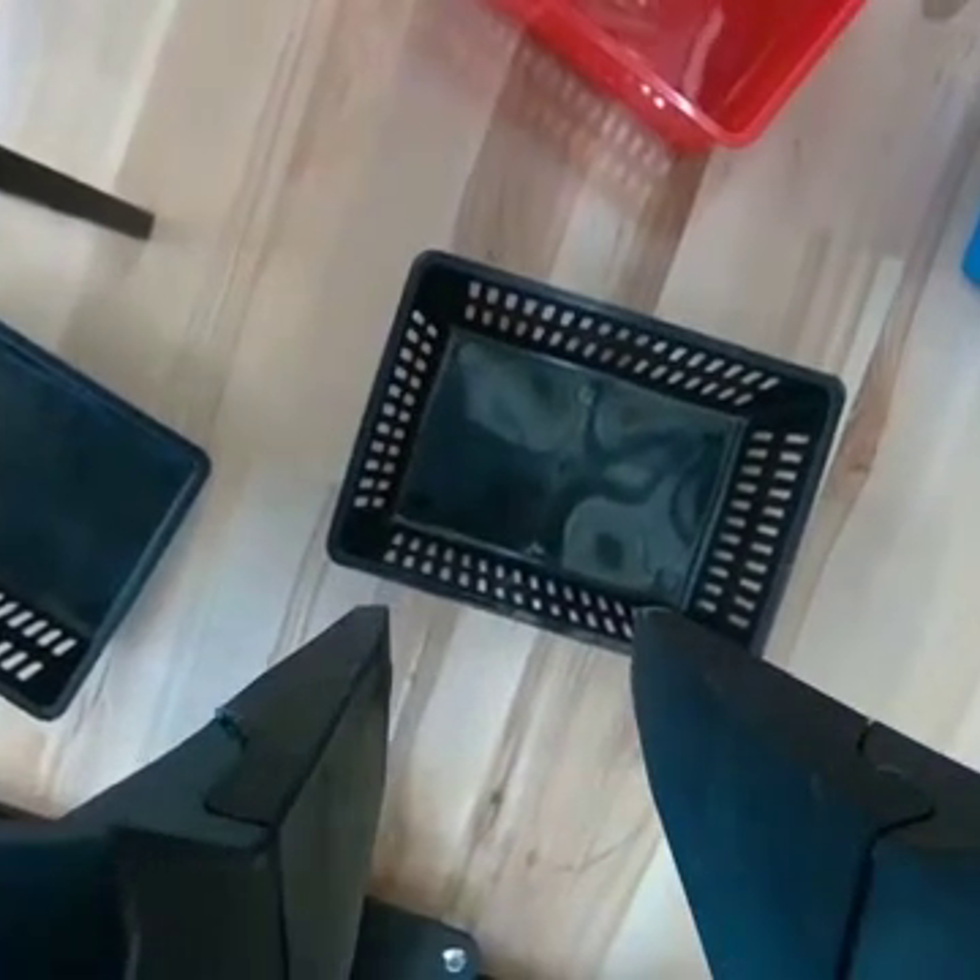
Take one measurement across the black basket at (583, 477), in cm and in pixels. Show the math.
Physical size ≈ 11.5 cm
Edge pixels: (536, 625), (635, 313)
Size in the image = √((635 − 536)² + (625 − 313)²) = 327 px
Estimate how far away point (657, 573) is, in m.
0.363
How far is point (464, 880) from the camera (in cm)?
37.7
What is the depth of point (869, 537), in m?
0.365
